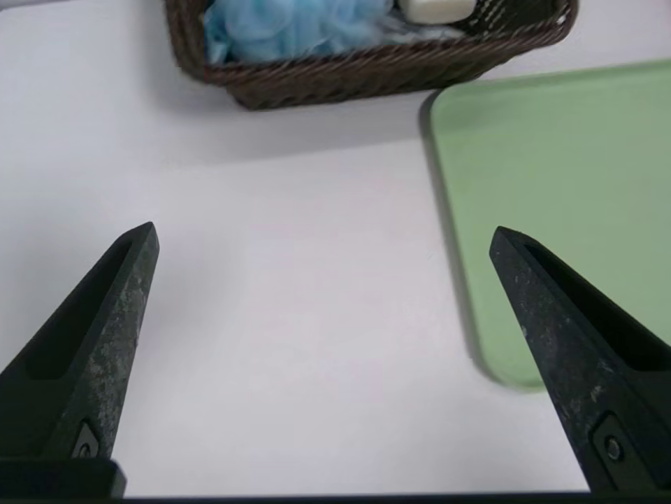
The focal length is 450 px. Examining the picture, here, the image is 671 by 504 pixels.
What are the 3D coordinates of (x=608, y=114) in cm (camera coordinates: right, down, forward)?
(24.5, -12.4, 42.9)

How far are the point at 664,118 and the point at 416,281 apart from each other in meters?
0.272

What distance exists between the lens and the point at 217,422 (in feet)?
1.120

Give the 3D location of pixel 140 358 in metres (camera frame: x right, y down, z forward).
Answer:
(-0.159, 0.086, 0.353)

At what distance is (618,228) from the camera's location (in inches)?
15.63

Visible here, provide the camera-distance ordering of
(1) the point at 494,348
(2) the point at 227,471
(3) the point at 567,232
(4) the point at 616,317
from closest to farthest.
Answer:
(4) the point at 616,317
(2) the point at 227,471
(1) the point at 494,348
(3) the point at 567,232

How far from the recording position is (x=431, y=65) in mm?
367

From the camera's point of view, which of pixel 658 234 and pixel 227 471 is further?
pixel 658 234

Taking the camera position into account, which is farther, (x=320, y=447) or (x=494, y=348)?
(x=494, y=348)

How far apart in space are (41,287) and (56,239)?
4.4 cm

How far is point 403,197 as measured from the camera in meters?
0.401

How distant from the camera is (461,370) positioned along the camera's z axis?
0.360 m

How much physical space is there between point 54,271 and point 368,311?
10.75 inches

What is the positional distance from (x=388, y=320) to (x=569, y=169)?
0.685 feet

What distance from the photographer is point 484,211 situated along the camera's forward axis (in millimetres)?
397

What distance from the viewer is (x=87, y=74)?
429 mm

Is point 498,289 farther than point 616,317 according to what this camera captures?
Yes

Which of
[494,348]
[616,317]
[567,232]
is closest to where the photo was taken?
[616,317]

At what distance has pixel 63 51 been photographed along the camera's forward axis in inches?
17.19

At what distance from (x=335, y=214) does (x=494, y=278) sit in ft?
0.461

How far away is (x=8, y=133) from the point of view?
407 millimetres

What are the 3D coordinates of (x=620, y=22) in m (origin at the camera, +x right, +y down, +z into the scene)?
(0.279, -0.226, 0.470)

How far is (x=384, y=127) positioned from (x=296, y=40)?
11.8cm
